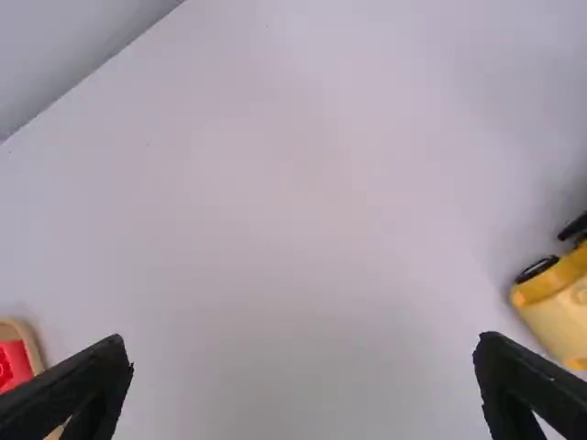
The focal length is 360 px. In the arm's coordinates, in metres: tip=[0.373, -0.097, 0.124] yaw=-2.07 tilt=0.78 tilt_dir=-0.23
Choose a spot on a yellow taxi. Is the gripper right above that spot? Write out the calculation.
Yellow taxi: at (559, 307)
Where the gripper would land: (362, 339)
Offset right in the picture ~ 0.108 m
Offset up in the picture ~ 0.017 m
Picture right, in the arm's axes = (cos(yaw), sin(yaw)) = (cos(-2.07), sin(-2.07)) = (-0.479, -0.878)
Picture up, in the arm's axes = (-sin(yaw), cos(yaw)) = (0.878, -0.479)
Move = offset right * picture right + offset up * picture up = 0.108 * (-0.479, -0.878) + 0.017 * (0.878, -0.479) = (-0.037, -0.103) m
New position = tip + move = (0.373, -0.097) + (-0.037, -0.103) = (0.336, -0.200) m
Distance to move = sqrt((-0.037)**2 + (-0.103)**2) = 0.109 m
Lined up (within 0.02 m)? 0.109 >= 0.02, so no
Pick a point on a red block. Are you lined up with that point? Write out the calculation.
Red block: at (14, 364)
Where the gripper would land: (362, 339)
Offset right in the picture ~ -0.262 m
Offset up in the picture ~ -0.020 m
Picture right, in the arm's axes = (cos(yaw), sin(yaw)) = (cos(-2.07), sin(-2.07)) = (-0.479, -0.878)
Picture up, in the arm's axes = (-sin(yaw), cos(yaw)) = (0.878, -0.479)
Move = offset right * picture right + offset up * picture up = -0.262 * (-0.479, -0.878) + (-0.020) * (0.878, -0.479) = (0.108, 0.240) m
New position = tip + move = (0.373, -0.097) + (0.108, 0.240) = (0.481, 0.143) m
Distance to move = sqrt(0.108**2 + 0.240**2) = 0.263 m
Lined up (within 0.02 m)? 0.263 >= 0.02, so no
